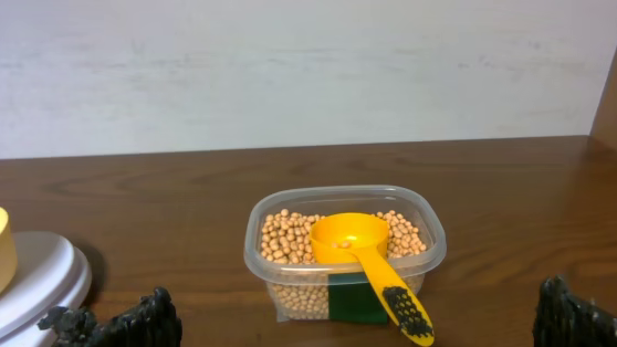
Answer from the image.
Along the gripper's forward direction, how far do the fingertips have left to the yellow plastic long-handled scoop at pixel (349, 233)? Spell it out.

twenty-one centimetres

how much distance between gripper fingers and the container at pixel (333, 286)
Spell it out.

eighteen centimetres

